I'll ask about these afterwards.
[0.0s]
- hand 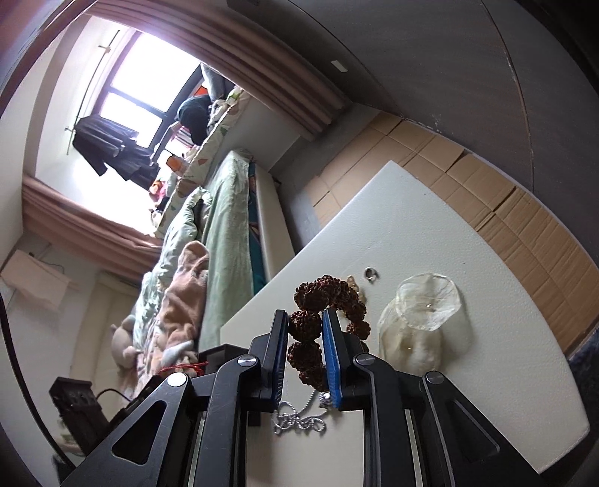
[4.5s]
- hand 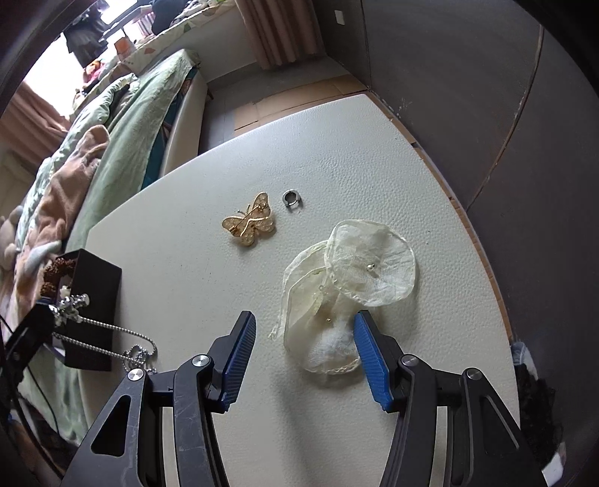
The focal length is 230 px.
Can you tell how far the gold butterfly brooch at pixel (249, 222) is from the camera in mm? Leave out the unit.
162
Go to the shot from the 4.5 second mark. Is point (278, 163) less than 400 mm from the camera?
yes
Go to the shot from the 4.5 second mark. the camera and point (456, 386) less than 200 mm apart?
yes
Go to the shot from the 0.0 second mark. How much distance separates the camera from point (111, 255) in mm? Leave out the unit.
1675
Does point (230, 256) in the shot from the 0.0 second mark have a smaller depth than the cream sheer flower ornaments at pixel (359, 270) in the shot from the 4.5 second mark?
no
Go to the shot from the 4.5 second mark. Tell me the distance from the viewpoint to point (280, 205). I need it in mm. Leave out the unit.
168
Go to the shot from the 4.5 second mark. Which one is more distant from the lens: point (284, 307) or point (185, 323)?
point (185, 323)
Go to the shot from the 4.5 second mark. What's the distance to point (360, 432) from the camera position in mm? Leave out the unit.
101
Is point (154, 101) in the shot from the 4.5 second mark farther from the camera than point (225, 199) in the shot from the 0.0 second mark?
no
